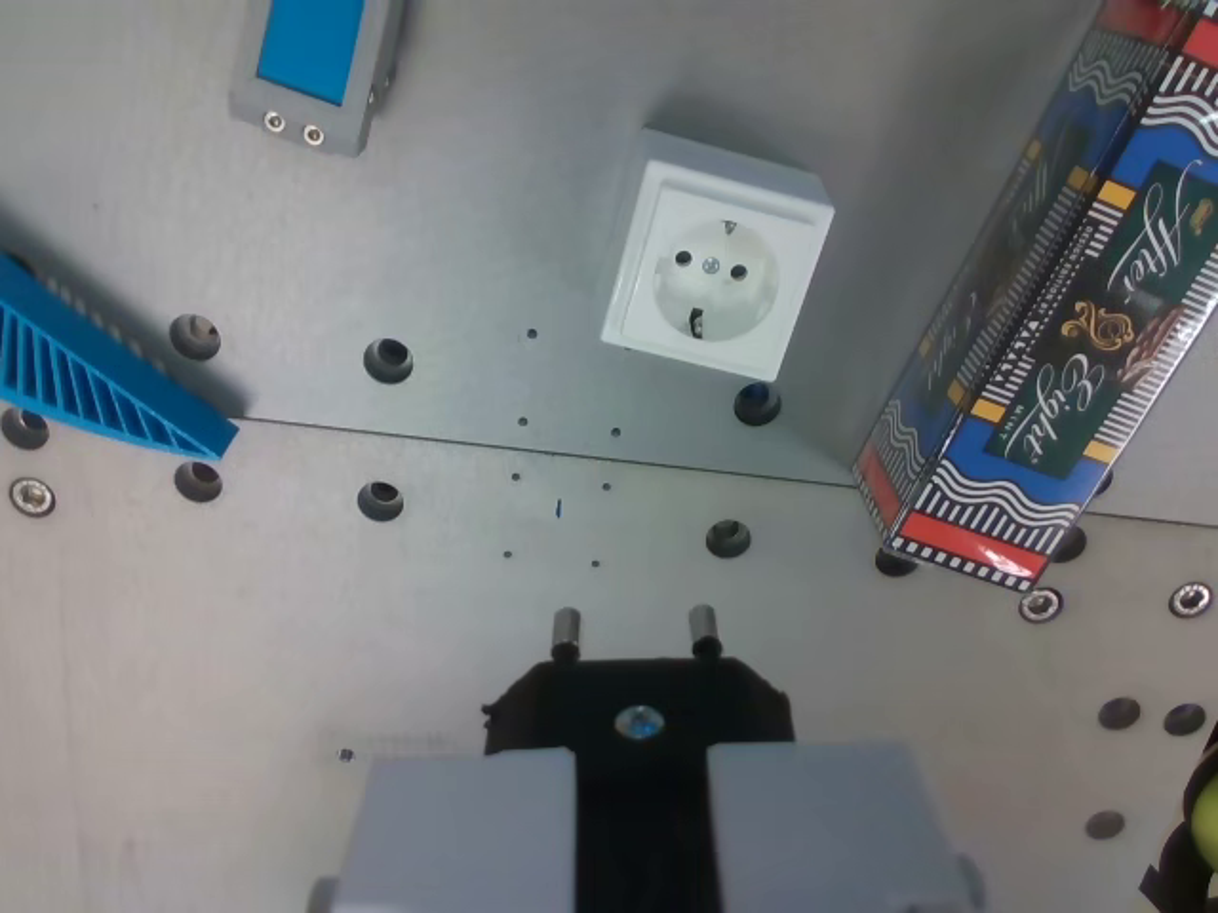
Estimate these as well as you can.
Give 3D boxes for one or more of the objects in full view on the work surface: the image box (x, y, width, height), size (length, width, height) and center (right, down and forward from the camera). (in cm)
- white power socket: [601, 129, 233, 251]; [6.2, 6.2, 5.0]; [3.2, -6.9, 38.7] cm

